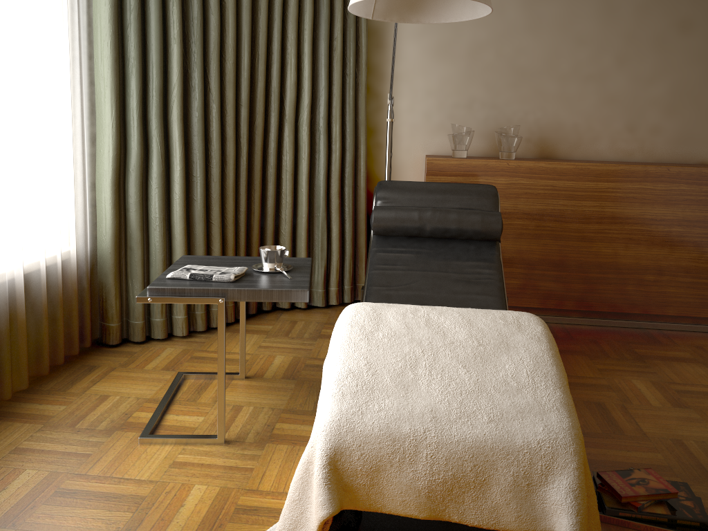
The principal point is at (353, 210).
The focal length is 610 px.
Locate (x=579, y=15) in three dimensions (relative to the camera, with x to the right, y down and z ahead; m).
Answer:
(1.33, -1.15, 3.60)

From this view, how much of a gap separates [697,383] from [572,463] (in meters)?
1.65

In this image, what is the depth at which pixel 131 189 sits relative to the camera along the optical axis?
9.14 ft

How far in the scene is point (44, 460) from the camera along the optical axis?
1.88m

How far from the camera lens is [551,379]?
1514mm

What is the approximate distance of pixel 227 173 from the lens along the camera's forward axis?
10.1 ft

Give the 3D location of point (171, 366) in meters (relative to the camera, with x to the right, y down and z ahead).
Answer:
(-0.78, 0.67, 2.63)

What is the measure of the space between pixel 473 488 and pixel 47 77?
6.89 feet

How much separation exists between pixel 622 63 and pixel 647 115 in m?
0.34

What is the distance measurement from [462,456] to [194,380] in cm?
145

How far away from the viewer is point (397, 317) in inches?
68.8

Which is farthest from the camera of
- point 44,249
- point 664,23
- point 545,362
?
point 664,23

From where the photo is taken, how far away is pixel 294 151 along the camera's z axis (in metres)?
3.35

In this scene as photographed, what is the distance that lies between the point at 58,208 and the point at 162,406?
898 millimetres

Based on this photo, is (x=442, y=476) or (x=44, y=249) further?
(x=44, y=249)

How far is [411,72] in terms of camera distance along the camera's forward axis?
3.74 meters

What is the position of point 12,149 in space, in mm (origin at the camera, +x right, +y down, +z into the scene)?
(-1210, -215, 2161)

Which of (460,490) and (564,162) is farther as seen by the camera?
(564,162)

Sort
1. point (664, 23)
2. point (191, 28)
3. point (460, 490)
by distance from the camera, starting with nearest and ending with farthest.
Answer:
point (460, 490) < point (191, 28) < point (664, 23)

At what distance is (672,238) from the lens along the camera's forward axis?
129 inches

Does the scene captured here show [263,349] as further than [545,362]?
Yes

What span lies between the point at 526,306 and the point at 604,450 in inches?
55.1

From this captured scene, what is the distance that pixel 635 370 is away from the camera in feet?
9.03
